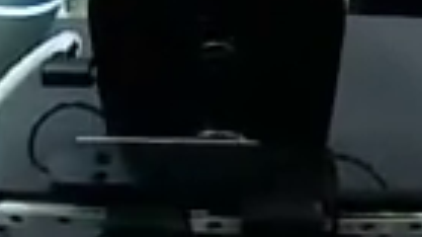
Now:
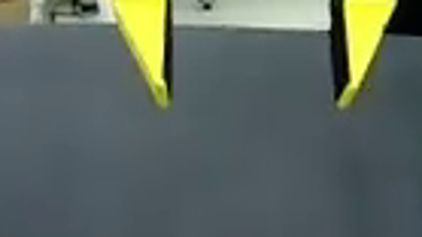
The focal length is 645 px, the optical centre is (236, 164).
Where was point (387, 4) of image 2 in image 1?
moved
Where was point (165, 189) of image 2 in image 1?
hidden
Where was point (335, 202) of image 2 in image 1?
hidden
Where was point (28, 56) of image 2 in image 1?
out of view
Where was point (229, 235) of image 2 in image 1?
hidden
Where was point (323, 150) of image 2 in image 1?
hidden
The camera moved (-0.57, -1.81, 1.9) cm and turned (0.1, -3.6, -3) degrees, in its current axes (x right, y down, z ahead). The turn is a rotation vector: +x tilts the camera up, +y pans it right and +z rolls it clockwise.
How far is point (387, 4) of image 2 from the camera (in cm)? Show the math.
Match in image 1: it moved, so can't triangulate
Estimated depth ~ 22.9 cm
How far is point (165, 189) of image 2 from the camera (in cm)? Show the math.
Match in image 1: hidden, so can't triangulate
Estimated depth ~ 51.3 cm
